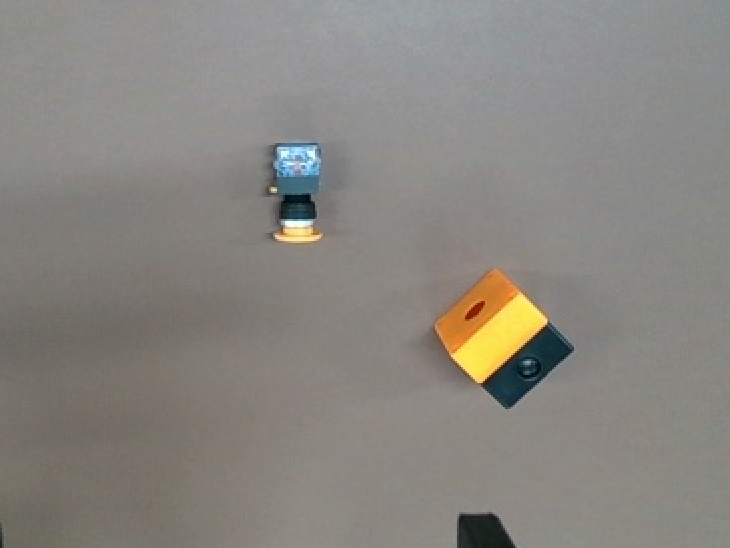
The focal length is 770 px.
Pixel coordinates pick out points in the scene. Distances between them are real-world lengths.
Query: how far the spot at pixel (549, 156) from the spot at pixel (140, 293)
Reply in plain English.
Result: About 35.6 cm, straight-line.
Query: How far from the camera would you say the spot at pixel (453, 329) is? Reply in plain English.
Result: Somewhere near 63.6 cm.
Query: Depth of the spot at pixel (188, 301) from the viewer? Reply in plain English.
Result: I'd estimate 64.4 cm.
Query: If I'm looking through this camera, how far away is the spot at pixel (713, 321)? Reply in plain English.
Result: 69.4 cm, roughly.
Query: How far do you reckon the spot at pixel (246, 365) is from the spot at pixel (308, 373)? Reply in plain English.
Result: Just about 5.4 cm.
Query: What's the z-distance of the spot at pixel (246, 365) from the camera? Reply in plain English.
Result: Around 66.4 cm.
